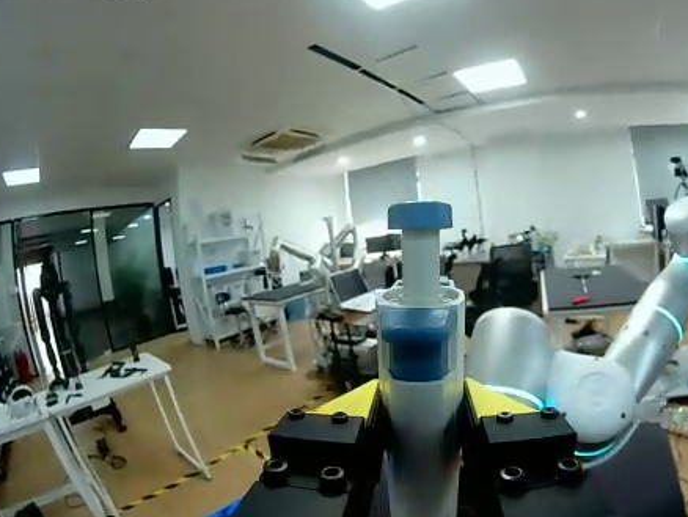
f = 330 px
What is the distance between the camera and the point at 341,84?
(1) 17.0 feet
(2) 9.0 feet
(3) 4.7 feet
(2) 9.0 feet

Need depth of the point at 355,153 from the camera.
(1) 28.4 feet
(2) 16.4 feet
(2) 16.4 feet

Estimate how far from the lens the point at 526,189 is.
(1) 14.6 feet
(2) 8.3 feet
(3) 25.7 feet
(1) 14.6 feet

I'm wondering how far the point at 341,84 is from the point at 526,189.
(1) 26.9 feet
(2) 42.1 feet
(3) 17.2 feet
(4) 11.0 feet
(4) 11.0 feet

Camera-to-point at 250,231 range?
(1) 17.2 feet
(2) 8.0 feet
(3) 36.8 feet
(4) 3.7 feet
(1) 17.2 feet

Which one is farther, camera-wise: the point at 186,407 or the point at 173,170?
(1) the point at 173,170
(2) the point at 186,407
(1) the point at 173,170

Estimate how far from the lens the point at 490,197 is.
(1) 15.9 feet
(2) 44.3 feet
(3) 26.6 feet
(1) 15.9 feet

